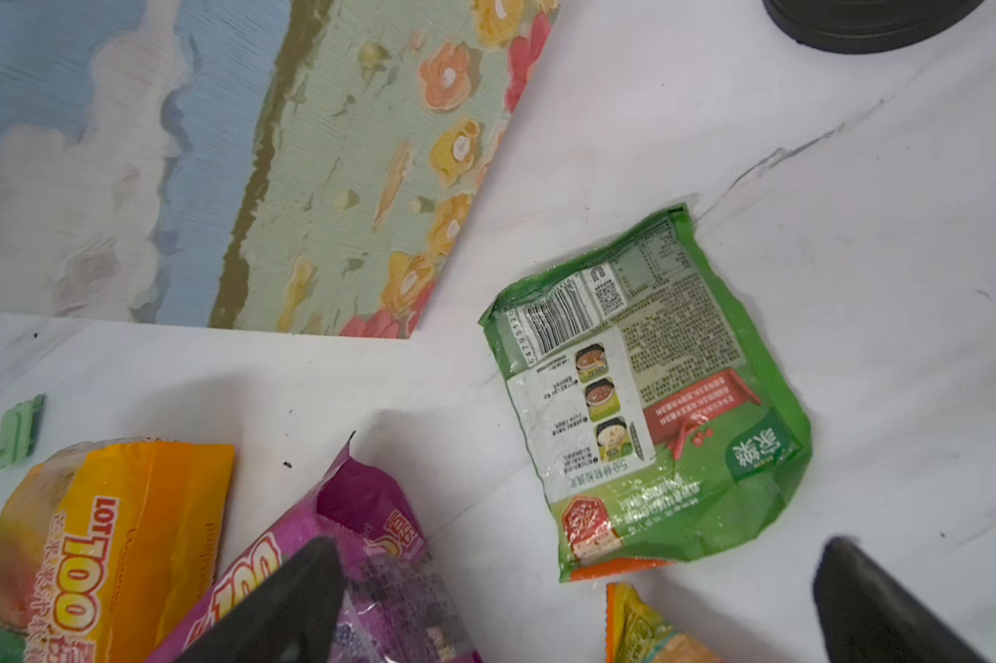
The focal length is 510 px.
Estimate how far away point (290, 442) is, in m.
0.327
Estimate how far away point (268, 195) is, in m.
0.205
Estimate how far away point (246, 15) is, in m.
0.175
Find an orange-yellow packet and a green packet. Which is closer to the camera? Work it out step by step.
Orange-yellow packet: at (101, 548), depth ~ 26.8 cm
Green packet: at (665, 422), depth ~ 22.0 cm
Comparison: 22.0 < 26.8
Closer to the camera: green packet
